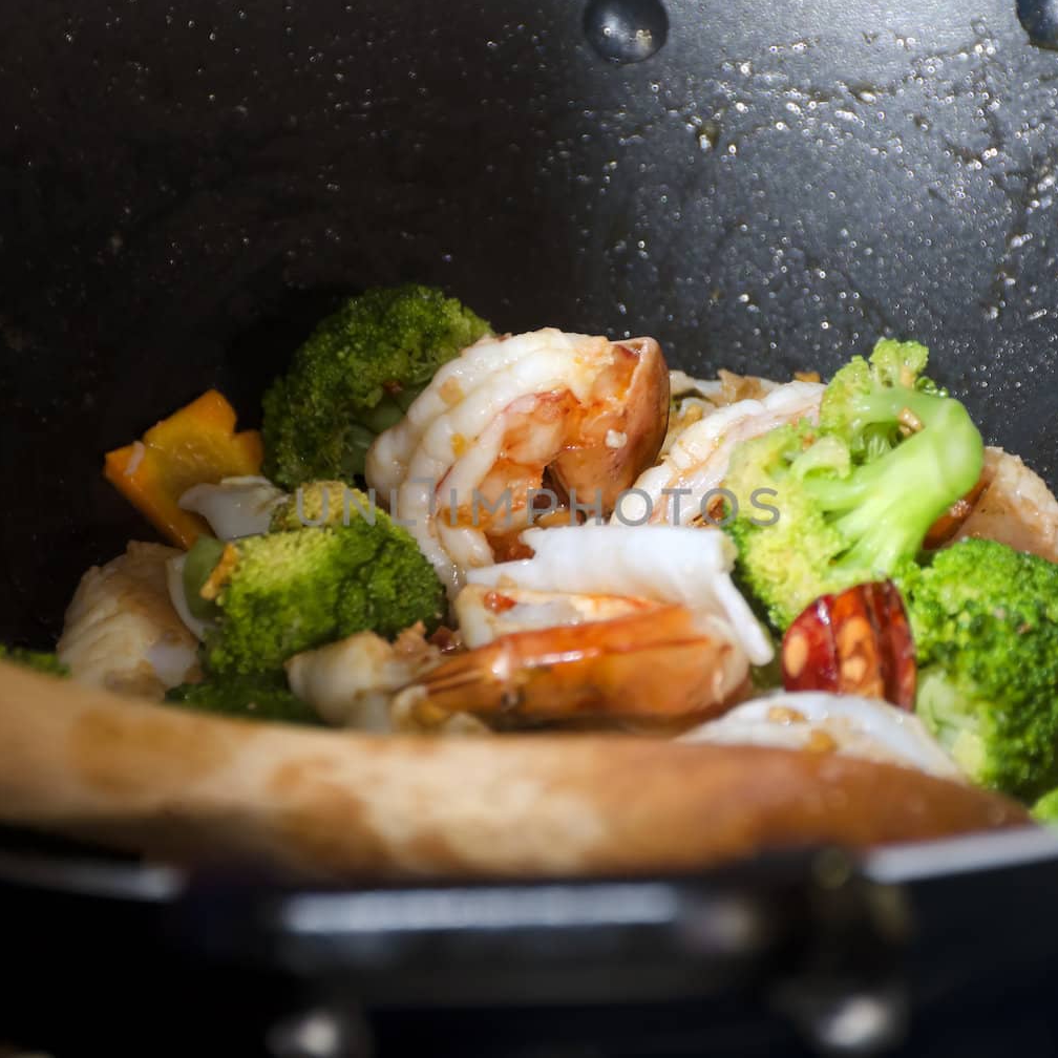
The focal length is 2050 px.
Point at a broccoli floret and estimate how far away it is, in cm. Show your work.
Location: (849, 482)
Edges: (748, 590), (939, 395)
Span in pixels = √((939 - 748)² + (590 - 395)²) = 273 px
True span ≈ 4.7 cm
Depth = focal length · true span / span in pixels = 2050 · 4.7 / 273 = 35.3 cm
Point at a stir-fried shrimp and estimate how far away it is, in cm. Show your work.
Location: (601, 630)
Edges: (421, 680), (749, 613)
Span in pixels = √((749 - 421)² + (680 - 613)²) = 335 px
True span ≈ 5.4 cm
Depth = focal length · true span / span in pixels = 2050 · 5.4 / 335 = 33.0 cm
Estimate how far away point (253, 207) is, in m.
0.40
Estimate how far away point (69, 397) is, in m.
0.39
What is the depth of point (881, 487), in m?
0.35
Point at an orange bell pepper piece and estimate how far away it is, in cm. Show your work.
Location: (182, 463)
Edges: (133, 504), (236, 420)
Span in pixels = √((236 - 133)² + (504 - 420)²) = 133 px
True span ≈ 2.5 cm
Depth = focal length · true span / span in pixels = 2050 · 2.5 / 133 = 38.5 cm
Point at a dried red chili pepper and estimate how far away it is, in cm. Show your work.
Location: (852, 644)
Edges: (780, 649), (912, 644)
Span in pixels = √((912 - 780)² + (649 - 644)²) = 132 px
True span ≈ 2.2 cm
Depth = focal length · true span / span in pixels = 2050 · 2.2 / 132 = 34.2 cm
